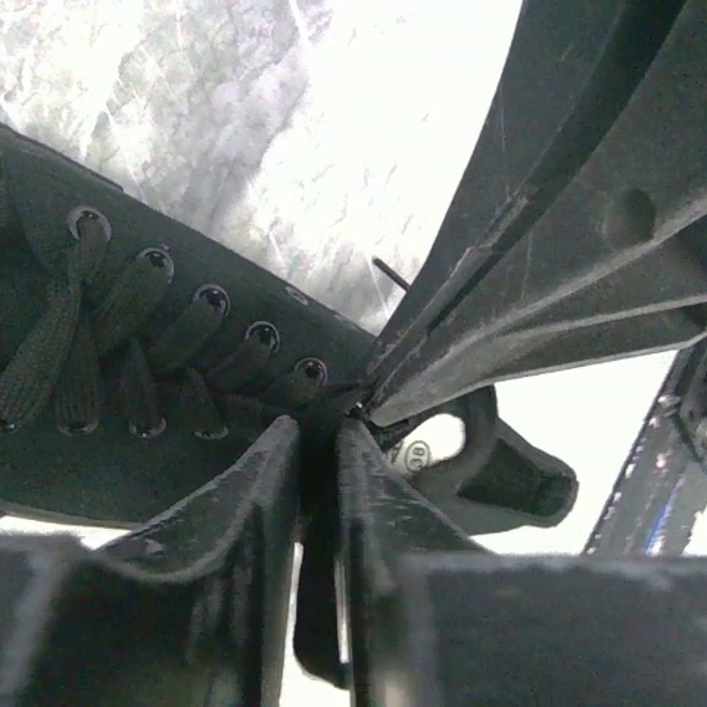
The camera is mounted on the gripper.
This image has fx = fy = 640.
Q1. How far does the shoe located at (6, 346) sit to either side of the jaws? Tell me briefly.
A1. Estimate: 6.7 cm to the left.

